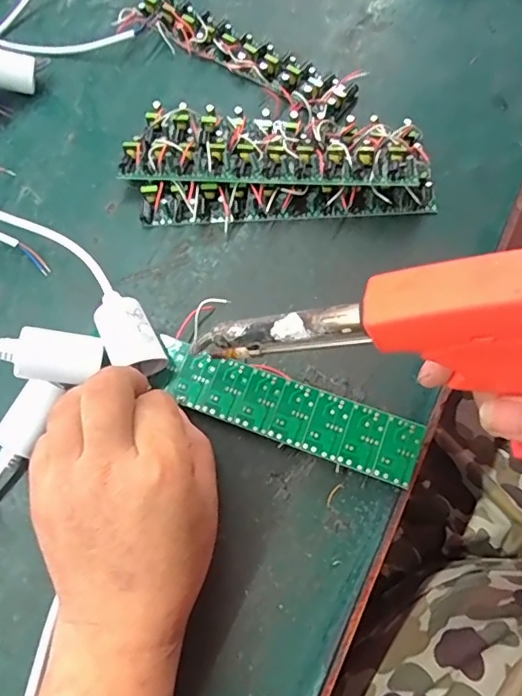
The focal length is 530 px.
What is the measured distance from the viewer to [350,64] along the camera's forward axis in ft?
1.357

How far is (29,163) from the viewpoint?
0.392 meters

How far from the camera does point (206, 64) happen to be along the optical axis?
1.377ft

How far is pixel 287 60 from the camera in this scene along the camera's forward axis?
1.328ft

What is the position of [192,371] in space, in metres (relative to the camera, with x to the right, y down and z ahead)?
(-0.041, 0.014, 0.314)

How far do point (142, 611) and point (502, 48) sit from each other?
1.537 ft

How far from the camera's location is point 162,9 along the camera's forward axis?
1.400ft

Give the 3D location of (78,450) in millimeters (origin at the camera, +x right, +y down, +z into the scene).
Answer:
(-83, 47, 240)

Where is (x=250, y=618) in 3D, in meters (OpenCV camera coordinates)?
(-0.006, 0.143, 0.281)

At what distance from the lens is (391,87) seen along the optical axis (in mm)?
404

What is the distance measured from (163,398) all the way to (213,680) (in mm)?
147

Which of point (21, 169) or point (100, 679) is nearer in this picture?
point (100, 679)

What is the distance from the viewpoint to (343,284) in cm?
34.9

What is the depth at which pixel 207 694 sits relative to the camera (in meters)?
0.269

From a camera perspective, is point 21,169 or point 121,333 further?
point 21,169

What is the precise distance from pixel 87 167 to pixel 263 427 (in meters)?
0.239

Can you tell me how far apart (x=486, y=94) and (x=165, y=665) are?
0.433 m

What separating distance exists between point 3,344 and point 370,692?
0.287m

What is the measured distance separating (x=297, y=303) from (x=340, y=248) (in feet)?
0.167

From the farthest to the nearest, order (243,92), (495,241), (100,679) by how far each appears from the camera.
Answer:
1. (243,92)
2. (495,241)
3. (100,679)

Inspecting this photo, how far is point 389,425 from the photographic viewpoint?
296mm

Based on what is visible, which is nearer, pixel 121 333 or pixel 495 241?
pixel 121 333

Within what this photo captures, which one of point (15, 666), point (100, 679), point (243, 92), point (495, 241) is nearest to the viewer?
point (100, 679)
